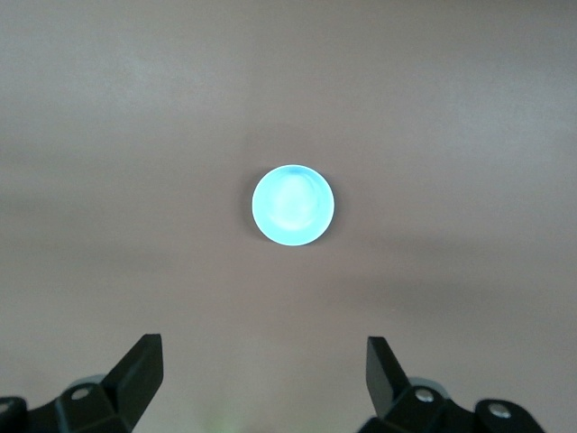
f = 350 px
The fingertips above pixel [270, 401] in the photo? Yes.
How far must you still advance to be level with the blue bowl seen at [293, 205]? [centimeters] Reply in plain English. In the gripper's forward direction, the gap from the tips to the blue bowl seen at [293, 205] measures 38.5 centimeters.
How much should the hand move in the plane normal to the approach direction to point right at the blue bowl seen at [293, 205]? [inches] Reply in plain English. The sideways and vertical offset from the gripper's axis to the blue bowl seen at [293, 205] is 0.7 inches right and 1.4 inches up.
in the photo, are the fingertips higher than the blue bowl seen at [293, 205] No.
